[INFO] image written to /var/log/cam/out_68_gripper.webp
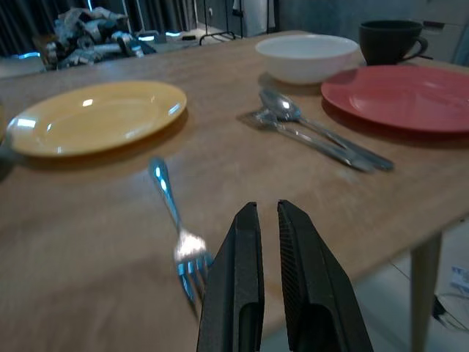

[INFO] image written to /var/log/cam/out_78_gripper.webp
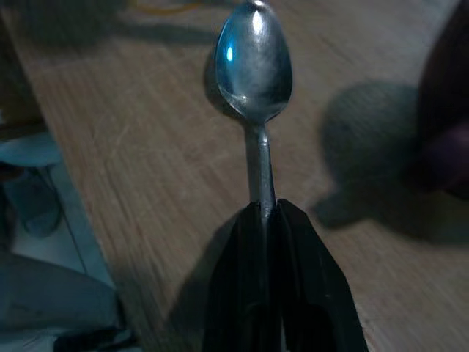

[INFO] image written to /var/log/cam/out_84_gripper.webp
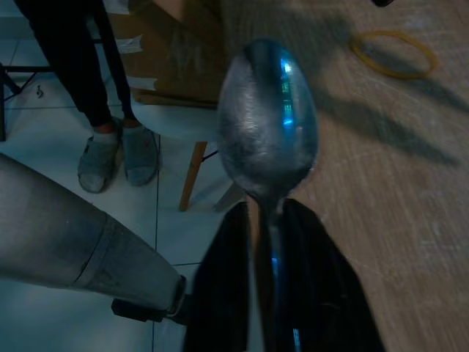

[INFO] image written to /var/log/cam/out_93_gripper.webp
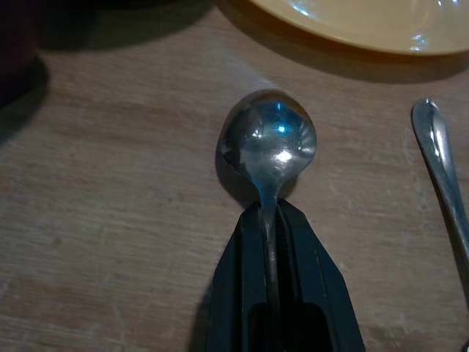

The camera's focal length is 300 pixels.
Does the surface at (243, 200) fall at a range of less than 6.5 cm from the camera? No.
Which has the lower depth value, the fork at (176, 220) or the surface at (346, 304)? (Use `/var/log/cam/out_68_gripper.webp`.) The surface at (346, 304).
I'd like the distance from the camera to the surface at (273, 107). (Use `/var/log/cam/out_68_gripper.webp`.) 37.7 cm.
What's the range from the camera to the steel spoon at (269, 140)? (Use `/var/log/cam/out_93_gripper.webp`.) 10.5 cm.
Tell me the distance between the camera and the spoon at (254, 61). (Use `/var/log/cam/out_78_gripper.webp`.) 12.9 cm.
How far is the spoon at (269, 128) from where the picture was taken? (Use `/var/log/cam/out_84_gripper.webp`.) 11.0 cm.
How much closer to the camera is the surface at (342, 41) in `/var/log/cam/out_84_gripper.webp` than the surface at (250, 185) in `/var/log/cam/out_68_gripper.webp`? 8.3 cm.
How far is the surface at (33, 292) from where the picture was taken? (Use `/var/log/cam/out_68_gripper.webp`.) 19.0 cm.
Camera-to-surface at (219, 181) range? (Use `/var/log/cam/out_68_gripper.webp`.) 27.1 cm.
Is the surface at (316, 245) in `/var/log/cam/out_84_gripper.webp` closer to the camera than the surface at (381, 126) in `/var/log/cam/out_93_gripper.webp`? Yes.
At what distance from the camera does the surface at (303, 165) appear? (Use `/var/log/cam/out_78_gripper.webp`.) 12.5 cm.
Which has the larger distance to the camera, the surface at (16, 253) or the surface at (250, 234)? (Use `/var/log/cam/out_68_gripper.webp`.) The surface at (16, 253).
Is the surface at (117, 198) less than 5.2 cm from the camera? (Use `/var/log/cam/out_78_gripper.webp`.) No.
